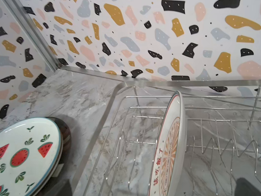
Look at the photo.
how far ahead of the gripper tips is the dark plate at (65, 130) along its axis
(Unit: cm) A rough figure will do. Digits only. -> 26
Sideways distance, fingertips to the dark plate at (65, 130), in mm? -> 208 to the left
